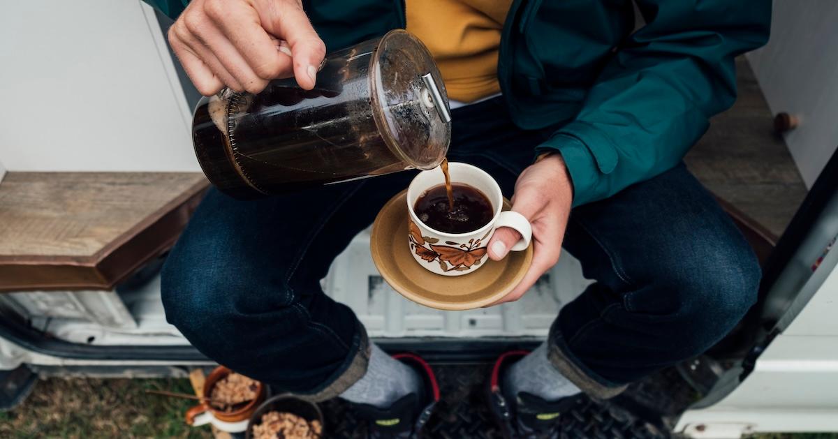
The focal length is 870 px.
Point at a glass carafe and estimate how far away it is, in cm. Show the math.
Pixel: (328, 122)
Edge pixels: (197, 158), (444, 92)
Size in the image = √((444 - 197)² + (158 - 92)²) = 256 px
True size ≈ 19.2 cm
Distance from the camera = focal length × true size / size in the image = 870 × 19.2 / 256 = 65.2 cm
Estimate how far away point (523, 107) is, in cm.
85.2
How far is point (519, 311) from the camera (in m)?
1.084
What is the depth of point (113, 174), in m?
1.008
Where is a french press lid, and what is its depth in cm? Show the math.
Pixel: (410, 100)
Edge pixels: (393, 31), (427, 168)
Size in the image = √((427 - 393)² + (168 - 31)²) = 141 px
True size ≈ 10.7 cm
Distance from the camera = focal length × true size / size in the image = 870 × 10.7 / 141 = 66.0 cm
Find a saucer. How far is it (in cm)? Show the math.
Pixel: (433, 283)
Edge pixels: (369, 242), (510, 291)
Size in the image = √((510 - 369)² + (291 - 242)²) = 149 px
True size ≈ 13.0 cm
Distance from the camera = focal length × true size / size in the image = 870 × 13.0 / 149 = 75.9 cm
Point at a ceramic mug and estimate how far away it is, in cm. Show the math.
Pixel: (459, 243)
Edge pixels: (410, 247), (503, 204)
Size in the image = √((503 - 410)² + (247 - 204)²) = 102 px
True size ≈ 8.6 cm
Distance from the camera = focal length × true size / size in the image = 870 × 8.6 / 102 = 73.4 cm
